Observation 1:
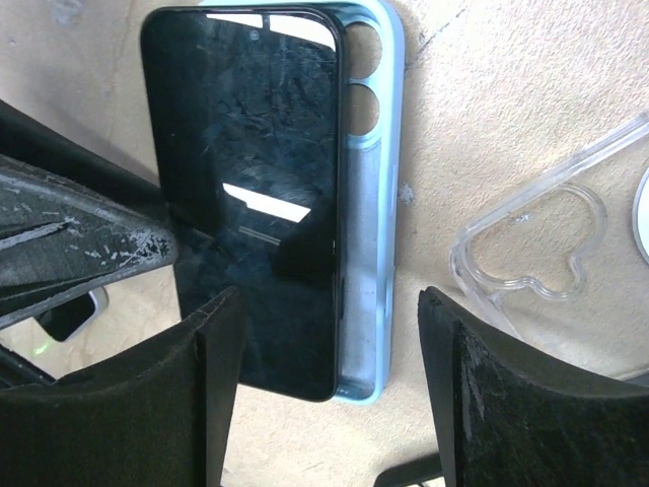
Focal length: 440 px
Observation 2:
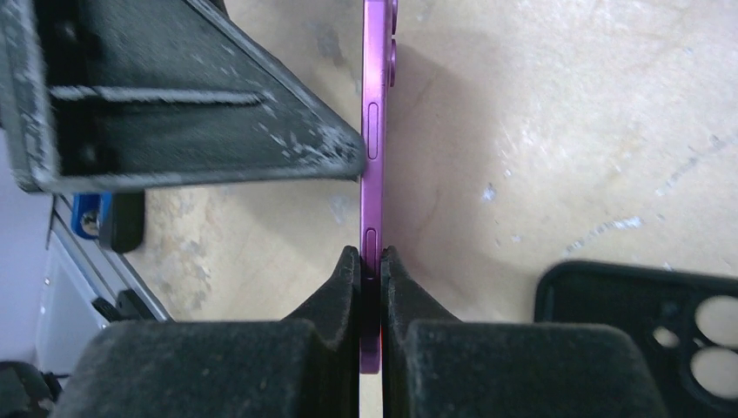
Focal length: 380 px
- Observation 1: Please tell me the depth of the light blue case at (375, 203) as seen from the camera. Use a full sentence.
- Relative to the camera, the light blue case at (375, 203) sits at a depth of 0.149 m.
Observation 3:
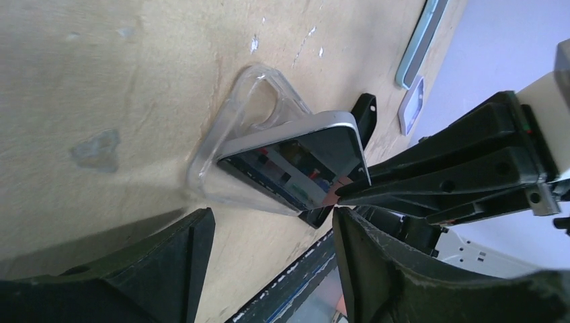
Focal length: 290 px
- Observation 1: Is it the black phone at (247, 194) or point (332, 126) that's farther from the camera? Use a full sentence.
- Between the black phone at (247, 194) and point (332, 126), the greater distance from the camera belongs to the black phone at (247, 194).
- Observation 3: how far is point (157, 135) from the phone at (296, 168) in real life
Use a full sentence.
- A string stretched from the phone at (296, 168) to point (157, 135) would measure 0.073 m.
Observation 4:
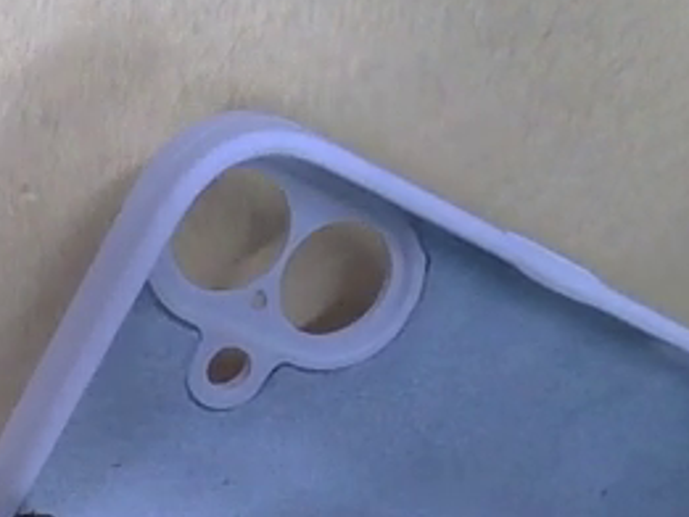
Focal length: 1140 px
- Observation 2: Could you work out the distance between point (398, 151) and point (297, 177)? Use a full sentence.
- Measured point to point, point (398, 151) and point (297, 177) are 0.091 m apart.
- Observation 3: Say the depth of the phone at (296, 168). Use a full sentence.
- Looking through the camera, the phone at (296, 168) is about 0.161 m away.
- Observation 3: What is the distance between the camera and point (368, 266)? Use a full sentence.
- The distance from the camera to point (368, 266) is 0.090 m.
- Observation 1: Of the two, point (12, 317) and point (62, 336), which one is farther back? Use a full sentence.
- Given point (12, 317) and point (62, 336), the farther one from the lens is point (62, 336).
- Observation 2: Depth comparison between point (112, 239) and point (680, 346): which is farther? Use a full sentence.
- Between point (112, 239) and point (680, 346), the more distant from the lens is point (112, 239).
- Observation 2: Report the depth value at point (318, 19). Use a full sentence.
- Measured from the camera, point (318, 19) is 0.215 m away.
